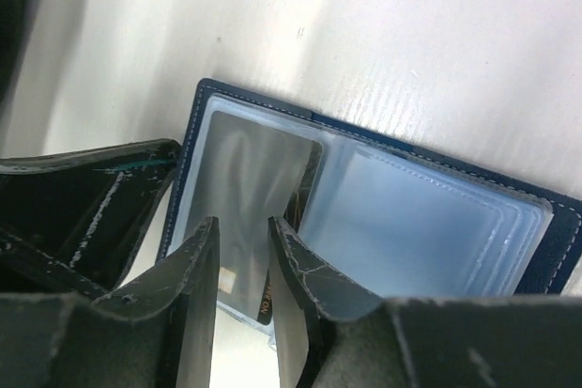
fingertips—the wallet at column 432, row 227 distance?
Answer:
6.7 cm
